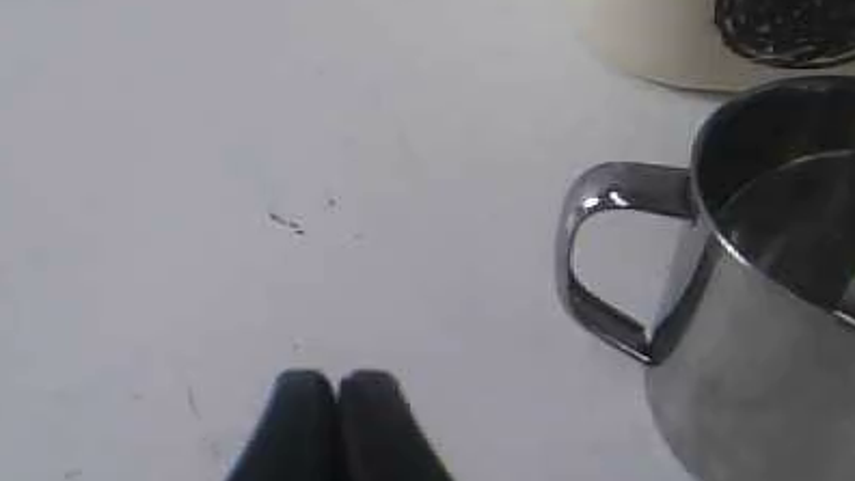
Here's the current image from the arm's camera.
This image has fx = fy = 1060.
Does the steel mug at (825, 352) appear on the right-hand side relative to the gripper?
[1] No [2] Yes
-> [2]
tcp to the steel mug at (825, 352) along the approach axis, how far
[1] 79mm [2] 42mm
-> [1]
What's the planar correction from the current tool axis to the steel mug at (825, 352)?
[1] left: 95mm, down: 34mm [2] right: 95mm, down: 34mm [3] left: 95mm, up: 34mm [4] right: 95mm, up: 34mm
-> [2]
